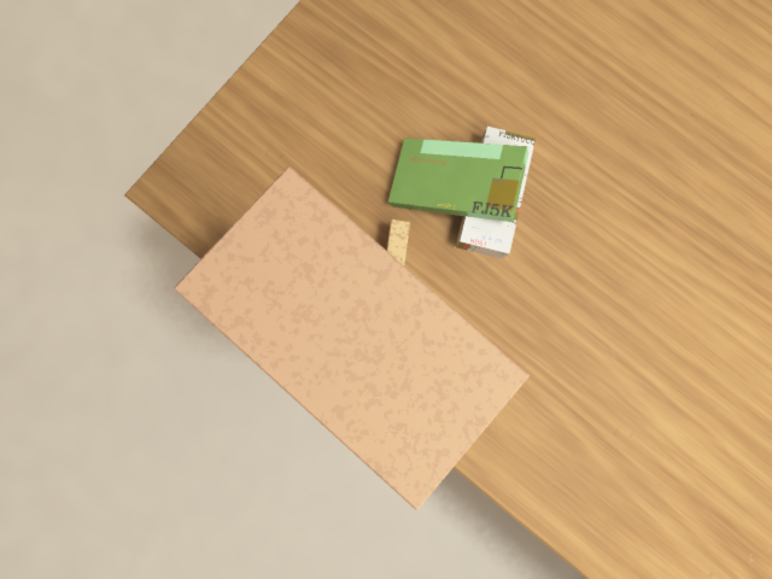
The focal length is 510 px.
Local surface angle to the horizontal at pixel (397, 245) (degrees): 0
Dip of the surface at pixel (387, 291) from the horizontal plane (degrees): 0
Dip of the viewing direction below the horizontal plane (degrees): 83
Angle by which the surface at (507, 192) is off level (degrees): 23
